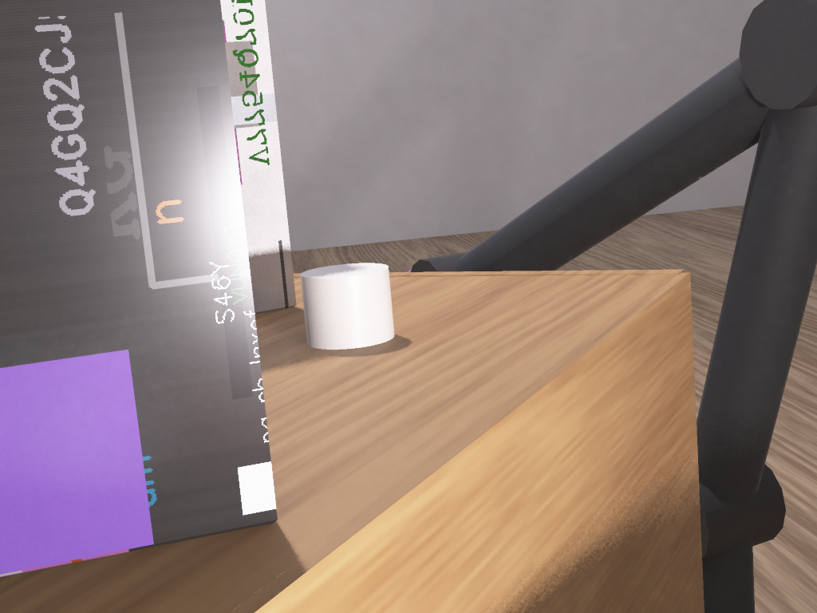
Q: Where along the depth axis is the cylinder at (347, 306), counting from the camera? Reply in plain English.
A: Around 37.2 cm.
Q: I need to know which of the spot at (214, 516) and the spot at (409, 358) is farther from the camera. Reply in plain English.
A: The spot at (409, 358) is the farther one.
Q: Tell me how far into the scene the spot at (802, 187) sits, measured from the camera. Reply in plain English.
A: The spot at (802, 187) sits about 61.8 cm away.
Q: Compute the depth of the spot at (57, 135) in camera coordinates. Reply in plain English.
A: The depth is 20.1 cm.
